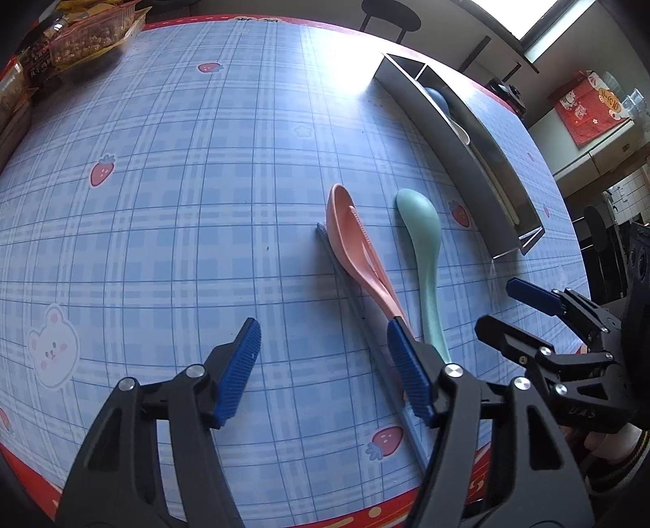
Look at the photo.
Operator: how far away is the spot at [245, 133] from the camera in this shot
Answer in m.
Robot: 0.177 m
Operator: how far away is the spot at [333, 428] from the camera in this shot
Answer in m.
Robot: 0.132 m
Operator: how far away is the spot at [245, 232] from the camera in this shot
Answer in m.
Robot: 0.154 m
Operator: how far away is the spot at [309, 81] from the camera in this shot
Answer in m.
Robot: 0.221 m
